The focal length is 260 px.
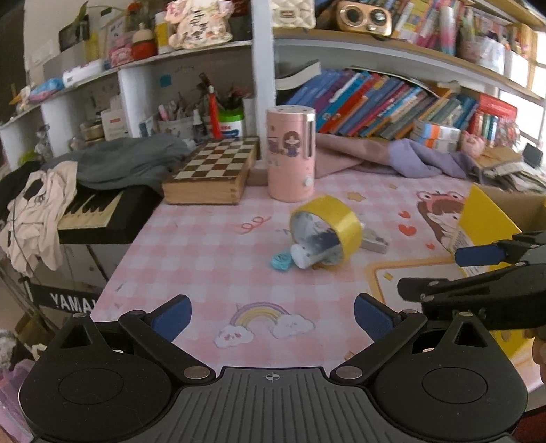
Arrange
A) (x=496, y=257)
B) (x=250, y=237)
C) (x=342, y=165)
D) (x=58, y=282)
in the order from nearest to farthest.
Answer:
(x=496, y=257)
(x=250, y=237)
(x=342, y=165)
(x=58, y=282)

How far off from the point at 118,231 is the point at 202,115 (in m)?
0.490

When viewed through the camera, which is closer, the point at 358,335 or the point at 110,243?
the point at 358,335

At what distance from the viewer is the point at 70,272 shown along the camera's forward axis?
0.798 meters

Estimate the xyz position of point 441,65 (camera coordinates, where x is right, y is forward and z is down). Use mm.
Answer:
(493, 541, -469)

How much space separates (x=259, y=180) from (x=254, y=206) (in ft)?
0.294

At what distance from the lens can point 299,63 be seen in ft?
2.454

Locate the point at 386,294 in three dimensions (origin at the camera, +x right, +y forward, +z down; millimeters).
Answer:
(143, 295, 90)

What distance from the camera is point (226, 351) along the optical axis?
243mm

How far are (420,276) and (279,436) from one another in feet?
1.132

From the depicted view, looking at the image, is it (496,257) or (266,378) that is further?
(496,257)

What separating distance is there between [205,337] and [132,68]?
2.583 feet

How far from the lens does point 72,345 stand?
6.2 cm

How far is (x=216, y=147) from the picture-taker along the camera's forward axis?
616mm

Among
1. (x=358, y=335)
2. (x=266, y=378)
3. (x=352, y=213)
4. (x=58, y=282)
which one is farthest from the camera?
(x=58, y=282)

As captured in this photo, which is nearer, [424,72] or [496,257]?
[496,257]

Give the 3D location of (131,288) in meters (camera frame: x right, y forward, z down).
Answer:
(-0.196, 0.313, 0.090)

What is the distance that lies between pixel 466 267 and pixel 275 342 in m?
0.294

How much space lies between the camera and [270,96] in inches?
22.26

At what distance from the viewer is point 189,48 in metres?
0.484

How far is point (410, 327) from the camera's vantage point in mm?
76

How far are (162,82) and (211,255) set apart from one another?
0.786 m

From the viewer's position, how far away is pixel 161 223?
439 mm
